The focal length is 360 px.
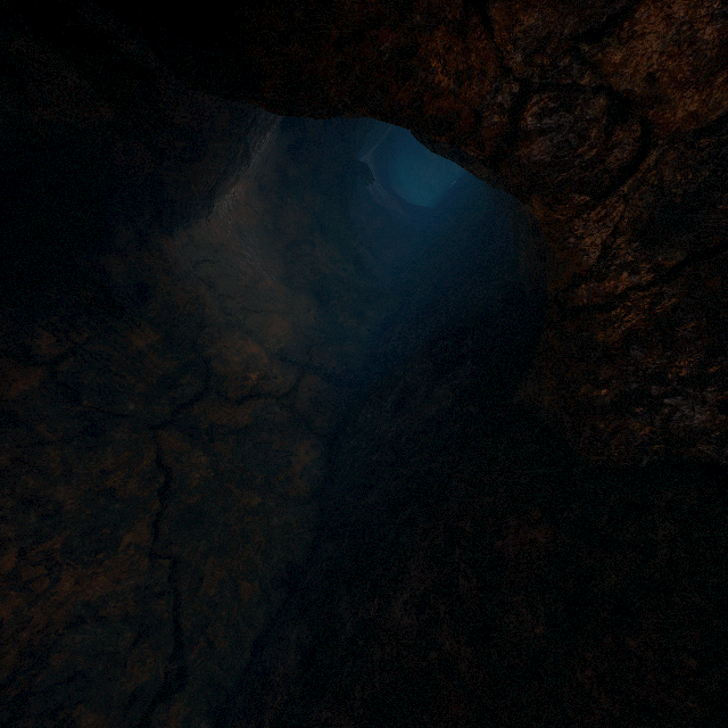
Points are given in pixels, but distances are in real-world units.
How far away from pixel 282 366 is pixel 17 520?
440cm

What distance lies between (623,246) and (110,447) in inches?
223

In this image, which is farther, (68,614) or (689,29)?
(68,614)

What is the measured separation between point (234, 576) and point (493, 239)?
8.03 m

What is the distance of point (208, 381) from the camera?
19.9ft

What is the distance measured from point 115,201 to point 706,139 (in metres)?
6.16

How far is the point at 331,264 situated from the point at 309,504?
7.74m

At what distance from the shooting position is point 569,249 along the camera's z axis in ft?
7.77

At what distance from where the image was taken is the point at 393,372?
6527 millimetres

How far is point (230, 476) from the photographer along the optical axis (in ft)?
17.8

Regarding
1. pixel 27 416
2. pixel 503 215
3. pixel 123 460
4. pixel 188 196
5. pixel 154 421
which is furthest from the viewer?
pixel 503 215

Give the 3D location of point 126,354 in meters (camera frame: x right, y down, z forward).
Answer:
(-3.53, -0.14, 5.42)

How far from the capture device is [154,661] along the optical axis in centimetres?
390

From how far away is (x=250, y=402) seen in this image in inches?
250

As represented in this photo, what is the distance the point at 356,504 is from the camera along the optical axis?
4.48 meters

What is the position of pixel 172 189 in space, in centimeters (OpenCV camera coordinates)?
(-283, -257, 537)

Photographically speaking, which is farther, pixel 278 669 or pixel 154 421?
pixel 154 421

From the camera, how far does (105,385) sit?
16.6ft

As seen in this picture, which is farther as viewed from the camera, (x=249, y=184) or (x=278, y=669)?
(x=249, y=184)

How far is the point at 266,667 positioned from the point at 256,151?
24.7 feet

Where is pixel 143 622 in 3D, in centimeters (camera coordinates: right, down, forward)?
(-248, 291, 410)

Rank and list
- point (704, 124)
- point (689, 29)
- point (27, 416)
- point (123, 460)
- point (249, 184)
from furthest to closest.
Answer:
point (249, 184) → point (123, 460) → point (27, 416) → point (704, 124) → point (689, 29)

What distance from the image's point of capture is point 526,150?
2.07 metres
